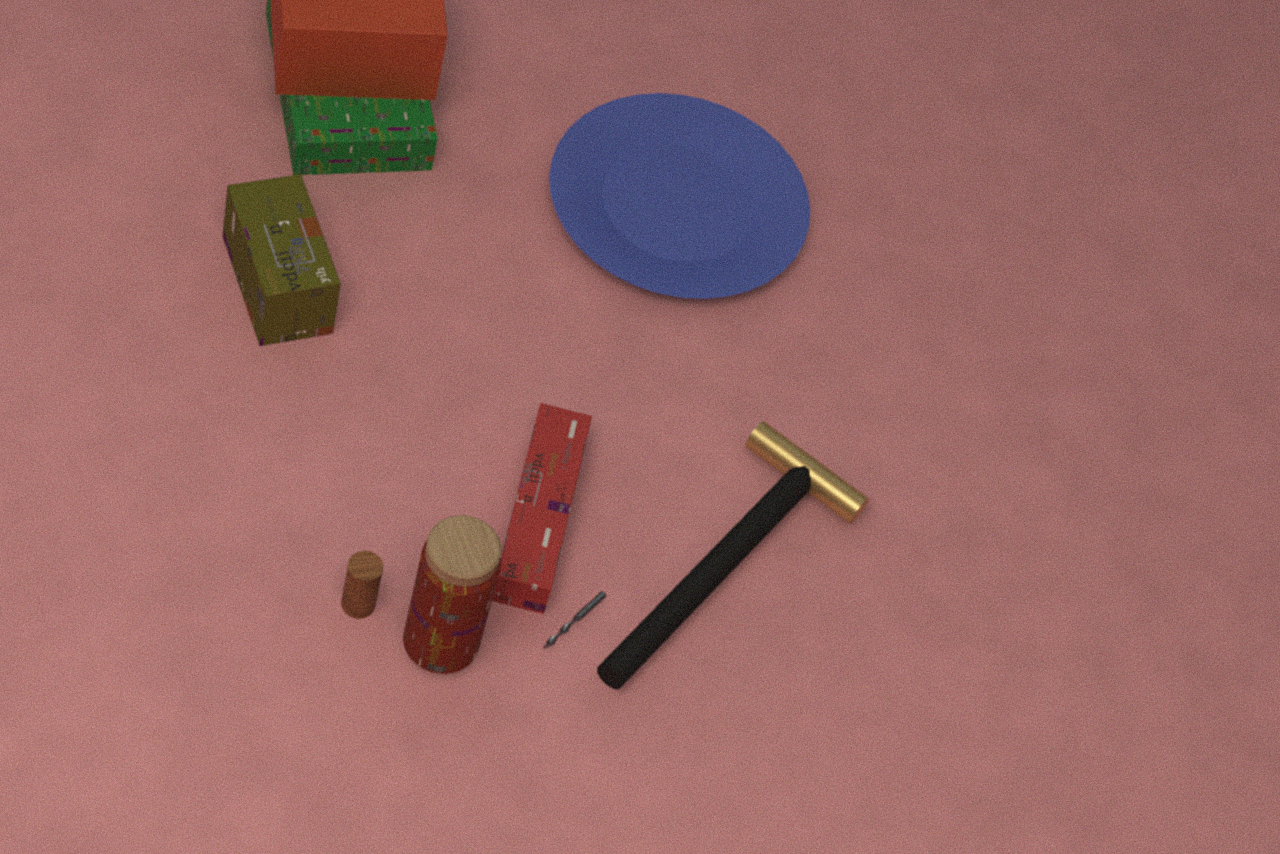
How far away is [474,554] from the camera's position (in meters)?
2.033

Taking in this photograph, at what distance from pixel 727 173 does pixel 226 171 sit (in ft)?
1.467

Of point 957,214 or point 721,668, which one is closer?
point 721,668

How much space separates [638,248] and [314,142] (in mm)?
295

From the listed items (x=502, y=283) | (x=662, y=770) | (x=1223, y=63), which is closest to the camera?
(x=662, y=770)

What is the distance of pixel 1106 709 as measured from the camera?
223.0cm

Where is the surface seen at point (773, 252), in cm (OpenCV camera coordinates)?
(11.7, -15.3, 242.8)

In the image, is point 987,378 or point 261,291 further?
point 987,378

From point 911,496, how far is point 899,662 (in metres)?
0.165

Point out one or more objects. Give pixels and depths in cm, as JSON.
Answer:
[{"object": "hammer", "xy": [736, 545], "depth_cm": 222.5}, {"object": "box", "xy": [280, 259], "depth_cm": 225.2}]

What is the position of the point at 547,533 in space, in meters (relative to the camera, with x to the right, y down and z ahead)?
(-0.073, 0.084, 2.183)

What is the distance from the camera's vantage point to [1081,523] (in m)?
2.334

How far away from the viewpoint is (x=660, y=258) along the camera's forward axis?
2.412 meters

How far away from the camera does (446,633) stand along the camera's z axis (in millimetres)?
2080

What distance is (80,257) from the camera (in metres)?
2.303

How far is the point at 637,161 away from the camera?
2.473m

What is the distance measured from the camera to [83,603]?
211.3cm

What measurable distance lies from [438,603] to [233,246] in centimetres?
42.6
